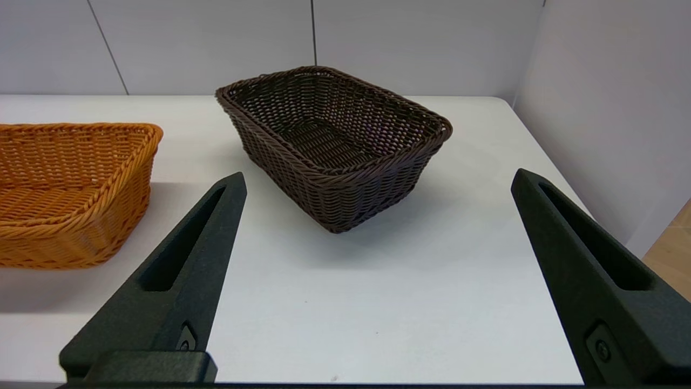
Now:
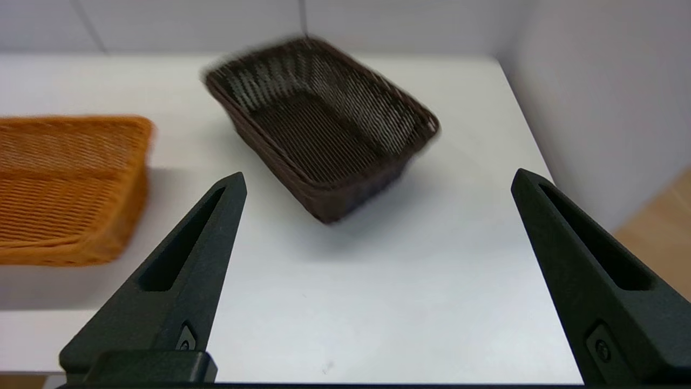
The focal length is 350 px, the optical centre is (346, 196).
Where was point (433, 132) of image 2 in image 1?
[444, 130]
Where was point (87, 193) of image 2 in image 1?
[84, 200]
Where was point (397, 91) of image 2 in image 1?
[406, 102]
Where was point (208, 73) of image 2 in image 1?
[220, 89]
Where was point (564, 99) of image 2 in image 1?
[575, 114]
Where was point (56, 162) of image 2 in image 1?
[59, 171]
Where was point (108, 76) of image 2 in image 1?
[126, 111]
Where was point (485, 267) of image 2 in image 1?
[512, 273]
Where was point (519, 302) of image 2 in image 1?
hidden
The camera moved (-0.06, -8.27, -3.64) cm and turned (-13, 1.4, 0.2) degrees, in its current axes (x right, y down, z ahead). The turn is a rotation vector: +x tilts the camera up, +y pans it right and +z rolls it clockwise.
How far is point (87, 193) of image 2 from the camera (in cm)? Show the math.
Match in image 1: (84, 200)
Lens distortion: small
With the camera's turn undone = (84, 200) rotated by (13, -1.4, -0.2) degrees = (64, 120)
Disparity in y = 120 − 193 = -73 px
Pixels from centre = 120 − 196 = -76 px
Depth = (focal length × move down − pixels from centre × move ahead) / disparity = (350 × (-8.27) − (-76) × (-3.64)) / (-73) = (-2894.5 − 276.64) / (-73) = -3171.14 / (-73) = 43.4 cm
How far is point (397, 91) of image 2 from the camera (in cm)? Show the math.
Match in image 1: (406, 102)
Lens distortion: small
With the camera's turn undone = (406, 102) rotated by (13, -1.4, -0.2) degrees = (402, 10)
Disparity in y = 10 − 91 = -81 px
Pixels from centre = 10 − 196 = -186 px
Depth = (focal length × move down − pixels from centre × move ahead) / disparity = (350 × (-8.27) − (-186) × (-3.64)) / (-81) = (-2894.5 − 677.04) / (-81) = -3571.54 / (-81) = 44.1 cm
